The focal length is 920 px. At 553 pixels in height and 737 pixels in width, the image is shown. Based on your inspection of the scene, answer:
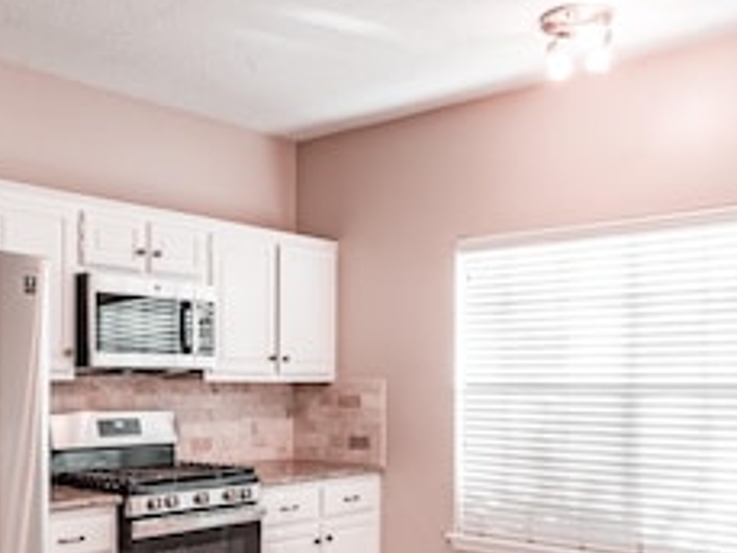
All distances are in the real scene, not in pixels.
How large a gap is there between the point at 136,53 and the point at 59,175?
0.66 m

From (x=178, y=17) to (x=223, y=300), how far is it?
1.39 m

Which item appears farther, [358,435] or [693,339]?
[358,435]

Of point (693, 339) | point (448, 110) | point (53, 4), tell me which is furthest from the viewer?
point (448, 110)

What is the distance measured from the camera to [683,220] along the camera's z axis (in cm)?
408

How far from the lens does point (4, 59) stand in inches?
155

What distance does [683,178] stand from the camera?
413 centimetres

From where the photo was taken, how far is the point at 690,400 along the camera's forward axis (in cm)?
403

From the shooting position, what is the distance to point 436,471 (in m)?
4.66

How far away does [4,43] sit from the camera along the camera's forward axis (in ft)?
12.3

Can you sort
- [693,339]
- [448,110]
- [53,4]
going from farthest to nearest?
[448,110]
[693,339]
[53,4]

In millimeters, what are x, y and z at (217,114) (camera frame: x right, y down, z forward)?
(-808, -819, 4828)

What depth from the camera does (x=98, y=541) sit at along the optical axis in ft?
11.1

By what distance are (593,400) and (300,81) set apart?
6.45 feet

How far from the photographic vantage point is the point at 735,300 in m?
3.97

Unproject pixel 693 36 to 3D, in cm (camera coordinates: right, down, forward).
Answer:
(125, -92, 407)

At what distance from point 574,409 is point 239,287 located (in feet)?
5.52

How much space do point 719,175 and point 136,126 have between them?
2.59m

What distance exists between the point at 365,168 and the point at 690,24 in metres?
1.77

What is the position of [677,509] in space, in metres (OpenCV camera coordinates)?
(1.28, 1.00, 4.00)

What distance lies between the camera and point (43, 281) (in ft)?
10.2

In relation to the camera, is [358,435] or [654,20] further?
[358,435]

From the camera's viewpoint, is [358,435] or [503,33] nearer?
[503,33]
